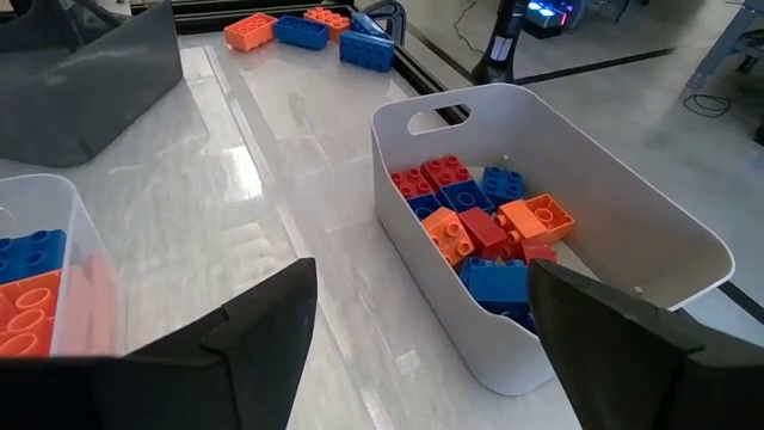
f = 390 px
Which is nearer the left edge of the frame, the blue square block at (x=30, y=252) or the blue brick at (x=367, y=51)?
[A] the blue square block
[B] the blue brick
A
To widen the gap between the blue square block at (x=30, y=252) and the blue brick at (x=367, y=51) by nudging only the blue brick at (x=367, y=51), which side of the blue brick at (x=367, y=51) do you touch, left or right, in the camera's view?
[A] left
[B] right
A
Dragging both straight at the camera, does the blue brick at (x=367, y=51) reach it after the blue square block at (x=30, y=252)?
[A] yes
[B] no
A
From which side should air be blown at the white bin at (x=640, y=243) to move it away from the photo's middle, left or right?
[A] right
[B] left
B
